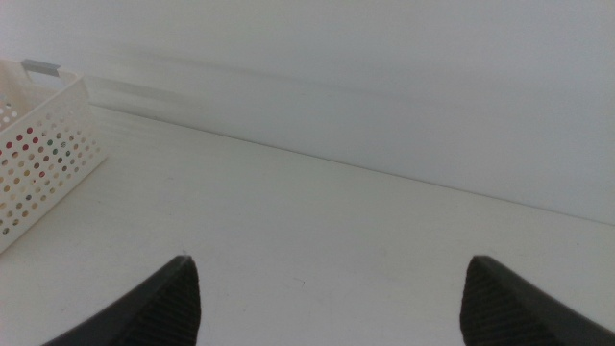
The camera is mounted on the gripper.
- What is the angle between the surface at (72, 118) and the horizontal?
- 83 deg
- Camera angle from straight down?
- 46 deg
